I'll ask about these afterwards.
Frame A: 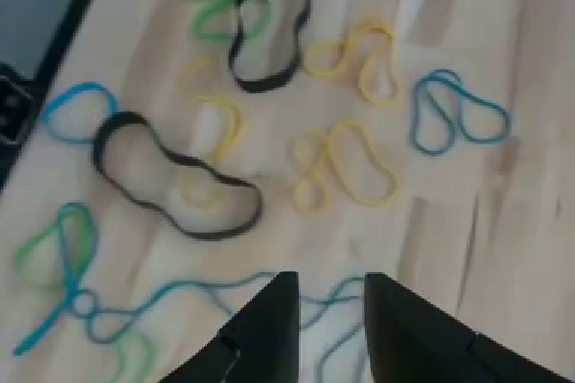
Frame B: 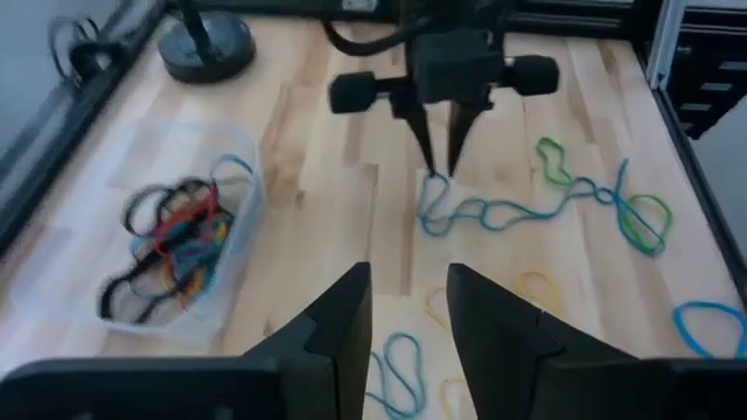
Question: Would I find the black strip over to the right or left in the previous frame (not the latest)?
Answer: Left

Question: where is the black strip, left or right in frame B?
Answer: Right

